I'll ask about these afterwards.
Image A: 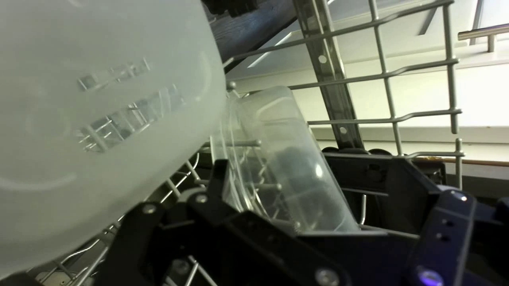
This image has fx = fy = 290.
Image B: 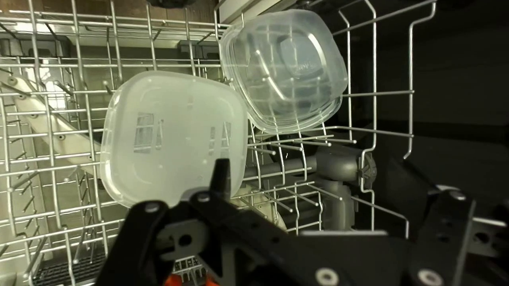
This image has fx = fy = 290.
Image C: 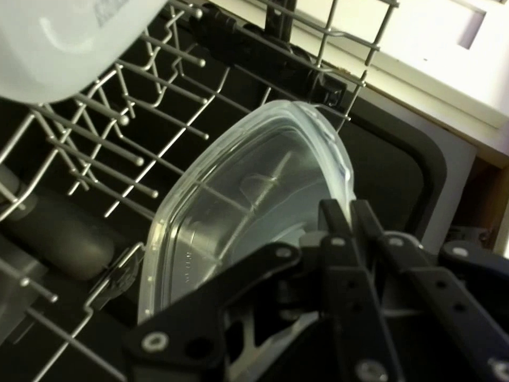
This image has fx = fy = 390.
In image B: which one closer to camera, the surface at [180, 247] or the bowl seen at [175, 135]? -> The surface at [180, 247]
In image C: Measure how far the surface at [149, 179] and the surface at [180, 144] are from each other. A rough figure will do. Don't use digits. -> Five centimetres
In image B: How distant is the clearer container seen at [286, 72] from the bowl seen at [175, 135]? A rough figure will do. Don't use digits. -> Sixteen centimetres
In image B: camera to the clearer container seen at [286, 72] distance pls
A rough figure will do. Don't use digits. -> Thirty-seven centimetres
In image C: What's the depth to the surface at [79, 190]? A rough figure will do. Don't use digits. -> Thirty-five centimetres
